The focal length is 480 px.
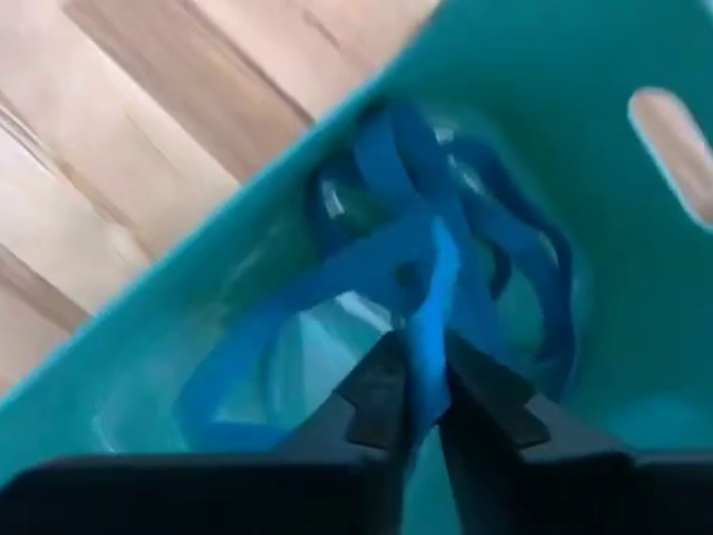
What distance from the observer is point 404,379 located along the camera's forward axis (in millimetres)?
80

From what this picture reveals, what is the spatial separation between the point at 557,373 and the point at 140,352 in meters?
0.199

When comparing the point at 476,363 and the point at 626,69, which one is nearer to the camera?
the point at 476,363

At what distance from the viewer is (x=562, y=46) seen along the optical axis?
151mm

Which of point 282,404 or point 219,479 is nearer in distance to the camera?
point 219,479

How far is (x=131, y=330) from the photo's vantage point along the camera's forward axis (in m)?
0.204

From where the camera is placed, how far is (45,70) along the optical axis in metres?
0.201

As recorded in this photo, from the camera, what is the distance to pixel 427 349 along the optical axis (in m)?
0.090

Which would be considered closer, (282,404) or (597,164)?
(597,164)

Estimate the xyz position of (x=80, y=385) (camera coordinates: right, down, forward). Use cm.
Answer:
(-11.4, 4.9, 20.5)

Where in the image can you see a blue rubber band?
(427, 321)

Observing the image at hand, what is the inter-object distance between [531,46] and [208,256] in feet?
0.477

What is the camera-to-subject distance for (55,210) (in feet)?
0.687

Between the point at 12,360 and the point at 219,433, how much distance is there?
0.094 meters

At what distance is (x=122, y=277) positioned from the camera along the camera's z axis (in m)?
0.217

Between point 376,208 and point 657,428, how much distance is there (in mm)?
154

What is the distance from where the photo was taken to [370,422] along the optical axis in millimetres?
64

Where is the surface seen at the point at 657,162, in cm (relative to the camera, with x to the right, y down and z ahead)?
(10.8, -3.8, 16.6)

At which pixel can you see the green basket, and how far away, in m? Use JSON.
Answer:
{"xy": [594, 283], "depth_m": 0.231}
